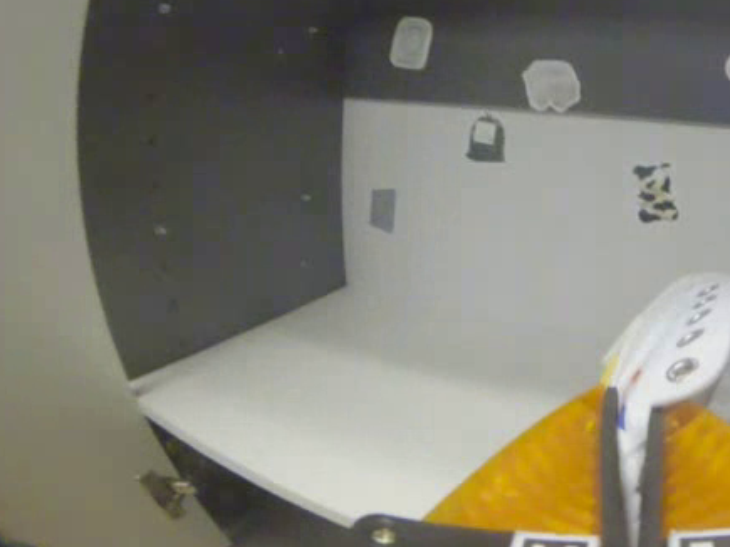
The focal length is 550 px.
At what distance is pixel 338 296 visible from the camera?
0.562m

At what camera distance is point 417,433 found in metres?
0.332

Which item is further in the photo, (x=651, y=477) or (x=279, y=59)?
(x=279, y=59)

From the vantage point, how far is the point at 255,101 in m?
0.425

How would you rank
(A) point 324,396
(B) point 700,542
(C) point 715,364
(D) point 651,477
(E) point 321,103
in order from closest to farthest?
(B) point 700,542 < (D) point 651,477 < (C) point 715,364 < (A) point 324,396 < (E) point 321,103

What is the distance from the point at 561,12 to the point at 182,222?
348mm

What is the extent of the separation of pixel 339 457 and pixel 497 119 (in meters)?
0.313

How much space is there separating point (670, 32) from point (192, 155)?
0.379 m

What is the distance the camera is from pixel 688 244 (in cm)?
36.6

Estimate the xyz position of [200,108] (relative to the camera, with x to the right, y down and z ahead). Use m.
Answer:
(-0.135, -0.126, 0.384)

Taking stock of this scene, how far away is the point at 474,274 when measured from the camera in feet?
1.601

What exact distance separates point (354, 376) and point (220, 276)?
14.2cm

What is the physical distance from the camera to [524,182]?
0.424 meters

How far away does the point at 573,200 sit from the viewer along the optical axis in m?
0.407

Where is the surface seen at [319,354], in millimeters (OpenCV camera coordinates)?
(-41, 74, 440)

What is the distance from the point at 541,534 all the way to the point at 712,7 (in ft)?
1.314

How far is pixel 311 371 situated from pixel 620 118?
328mm

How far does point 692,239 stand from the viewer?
14.29 inches

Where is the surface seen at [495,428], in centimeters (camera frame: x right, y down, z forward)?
(7.3, 11.3, 32.7)

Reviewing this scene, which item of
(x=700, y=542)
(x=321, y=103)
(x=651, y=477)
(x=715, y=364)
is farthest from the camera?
(x=321, y=103)

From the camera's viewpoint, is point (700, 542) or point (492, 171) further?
point (492, 171)

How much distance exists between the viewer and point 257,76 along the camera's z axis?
41.7cm

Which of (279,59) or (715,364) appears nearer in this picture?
(715,364)
